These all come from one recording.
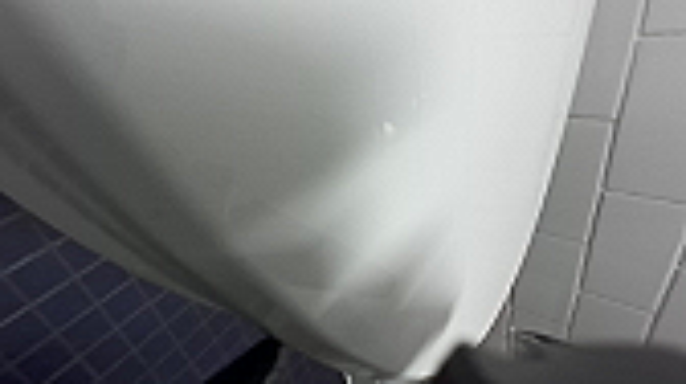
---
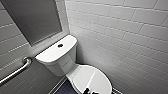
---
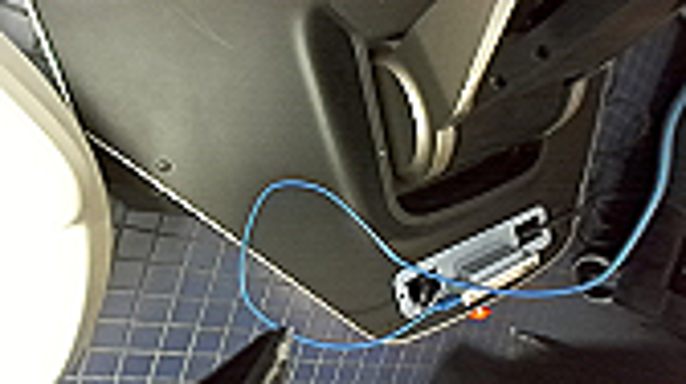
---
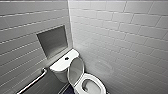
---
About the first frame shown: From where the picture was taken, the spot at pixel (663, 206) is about 36 cm away.
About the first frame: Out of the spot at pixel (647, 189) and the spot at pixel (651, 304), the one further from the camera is the spot at pixel (651, 304).
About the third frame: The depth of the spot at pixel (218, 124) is 31 cm.
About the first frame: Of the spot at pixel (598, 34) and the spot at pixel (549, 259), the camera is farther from the spot at pixel (549, 259).
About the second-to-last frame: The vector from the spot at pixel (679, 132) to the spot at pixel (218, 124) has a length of 114 cm.
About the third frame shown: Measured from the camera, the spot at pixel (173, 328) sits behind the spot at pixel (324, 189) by 29 cm.
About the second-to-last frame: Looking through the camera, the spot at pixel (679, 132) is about 91 cm away.
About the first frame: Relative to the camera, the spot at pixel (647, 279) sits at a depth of 41 cm.
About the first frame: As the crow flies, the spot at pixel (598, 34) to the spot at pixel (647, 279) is 28 cm.
